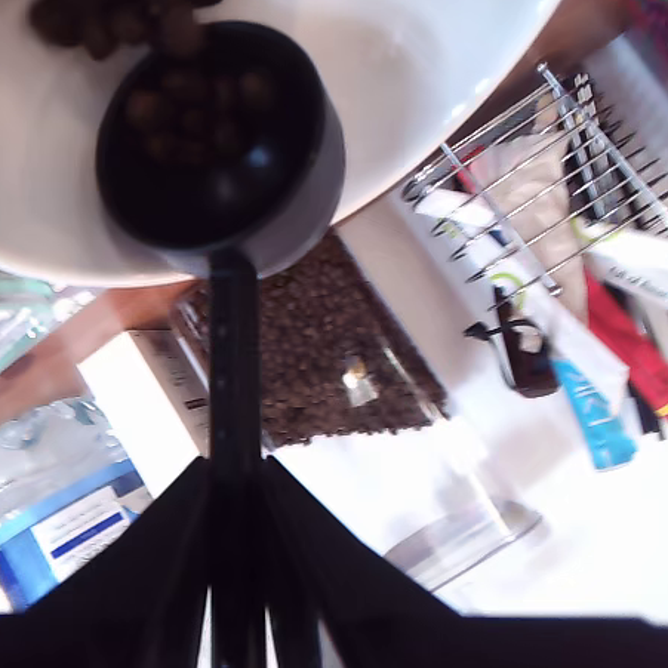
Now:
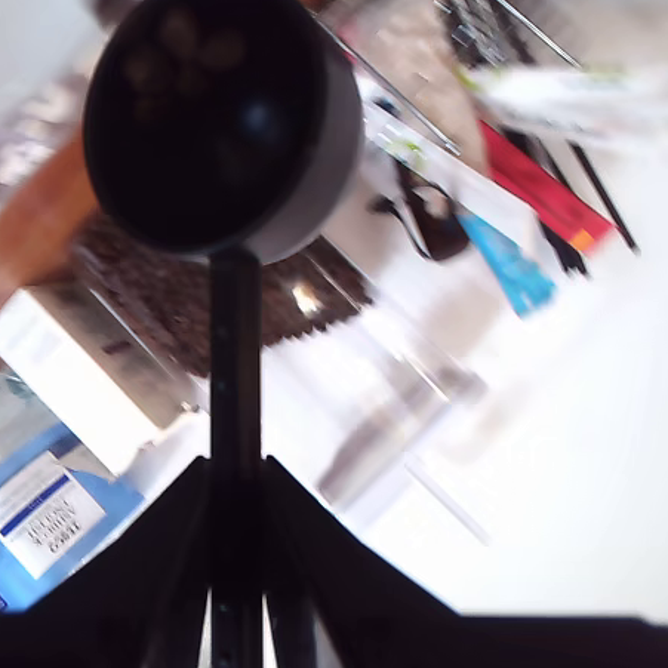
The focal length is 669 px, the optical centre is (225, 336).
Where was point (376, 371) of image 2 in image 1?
[436, 482]
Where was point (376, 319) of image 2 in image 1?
[446, 430]
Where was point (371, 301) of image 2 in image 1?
[447, 417]
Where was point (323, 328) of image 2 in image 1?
[395, 431]
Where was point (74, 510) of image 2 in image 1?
hidden
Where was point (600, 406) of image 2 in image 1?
[652, 569]
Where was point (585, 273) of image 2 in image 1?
[664, 439]
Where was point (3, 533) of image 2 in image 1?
[53, 556]
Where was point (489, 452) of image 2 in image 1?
[532, 588]
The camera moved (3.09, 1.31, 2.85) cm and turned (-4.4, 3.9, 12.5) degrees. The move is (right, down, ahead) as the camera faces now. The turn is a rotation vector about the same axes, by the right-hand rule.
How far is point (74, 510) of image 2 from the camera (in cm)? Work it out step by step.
Match in image 1: hidden, so can't triangulate
Estimated depth ≈ 52.5 cm
